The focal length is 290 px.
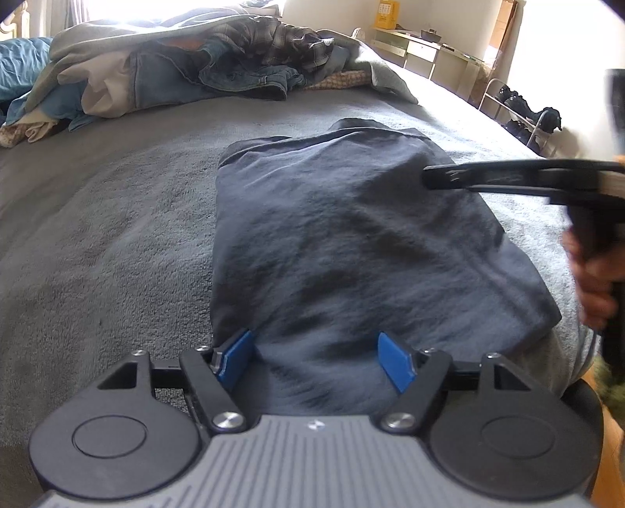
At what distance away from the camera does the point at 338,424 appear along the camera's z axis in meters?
0.06

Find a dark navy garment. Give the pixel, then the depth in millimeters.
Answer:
(351,242), 190 millimeters

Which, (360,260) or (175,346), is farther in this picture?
(360,260)

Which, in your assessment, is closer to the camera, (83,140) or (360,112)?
(83,140)

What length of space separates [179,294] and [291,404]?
9.9 centimetres

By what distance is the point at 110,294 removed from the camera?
6.38 inches

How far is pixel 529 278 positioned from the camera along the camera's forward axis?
197mm

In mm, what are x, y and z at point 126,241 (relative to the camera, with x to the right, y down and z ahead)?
(-148, -20, 194)

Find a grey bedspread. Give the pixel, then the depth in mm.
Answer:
(97, 234), 193 mm

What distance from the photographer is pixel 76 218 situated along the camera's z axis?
0.20m

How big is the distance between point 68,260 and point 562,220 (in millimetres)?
626

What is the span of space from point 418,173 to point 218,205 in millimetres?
176

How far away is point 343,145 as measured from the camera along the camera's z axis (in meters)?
0.25

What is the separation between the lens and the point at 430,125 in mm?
462

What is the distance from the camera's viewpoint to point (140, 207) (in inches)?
8.69

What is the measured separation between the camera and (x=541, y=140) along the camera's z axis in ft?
3.89

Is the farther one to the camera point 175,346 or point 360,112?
point 360,112

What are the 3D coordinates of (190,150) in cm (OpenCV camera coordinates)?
(-14.0, -13.0, 28.8)

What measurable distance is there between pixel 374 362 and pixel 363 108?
0.46 metres
